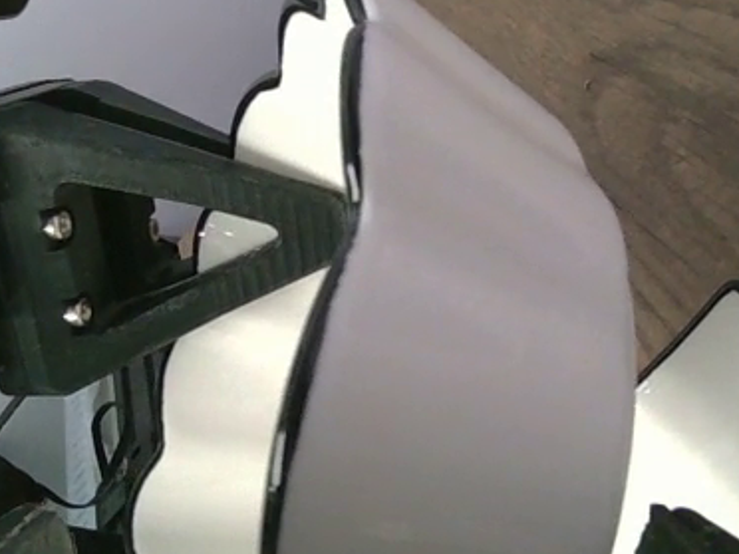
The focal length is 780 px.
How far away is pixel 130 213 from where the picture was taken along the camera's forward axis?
19.4 cm

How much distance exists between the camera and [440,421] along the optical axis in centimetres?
7.4

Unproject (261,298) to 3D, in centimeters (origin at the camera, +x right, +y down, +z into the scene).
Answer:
(-2.6, 0.5, 18.8)

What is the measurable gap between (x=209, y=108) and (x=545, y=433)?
0.553 meters

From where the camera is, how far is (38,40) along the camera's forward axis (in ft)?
1.725

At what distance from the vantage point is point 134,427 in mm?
503

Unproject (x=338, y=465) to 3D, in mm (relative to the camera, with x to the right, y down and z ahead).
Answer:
(-3, 17, 68)

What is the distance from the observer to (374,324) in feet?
0.231

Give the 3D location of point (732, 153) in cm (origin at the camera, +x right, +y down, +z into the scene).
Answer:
(12.9, -4.4, 27.8)

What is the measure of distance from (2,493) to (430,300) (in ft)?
1.184

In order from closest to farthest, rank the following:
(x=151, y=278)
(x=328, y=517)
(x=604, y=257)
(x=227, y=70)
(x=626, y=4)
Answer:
1. (x=328, y=517)
2. (x=604, y=257)
3. (x=151, y=278)
4. (x=626, y=4)
5. (x=227, y=70)

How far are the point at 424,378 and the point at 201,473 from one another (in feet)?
0.403

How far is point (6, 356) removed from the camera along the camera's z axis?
6.98 inches

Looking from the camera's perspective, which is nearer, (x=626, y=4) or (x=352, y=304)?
(x=352, y=304)

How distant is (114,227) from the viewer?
0.626 ft

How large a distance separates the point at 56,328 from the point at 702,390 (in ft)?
0.589

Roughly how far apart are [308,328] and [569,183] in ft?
0.155

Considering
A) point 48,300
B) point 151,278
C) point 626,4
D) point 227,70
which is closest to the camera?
point 48,300

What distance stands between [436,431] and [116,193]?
5.54 inches

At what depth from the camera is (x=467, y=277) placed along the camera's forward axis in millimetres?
79

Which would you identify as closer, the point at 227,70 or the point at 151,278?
the point at 151,278

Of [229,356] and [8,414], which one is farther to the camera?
[8,414]

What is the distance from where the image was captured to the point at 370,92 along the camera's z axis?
8.0 centimetres
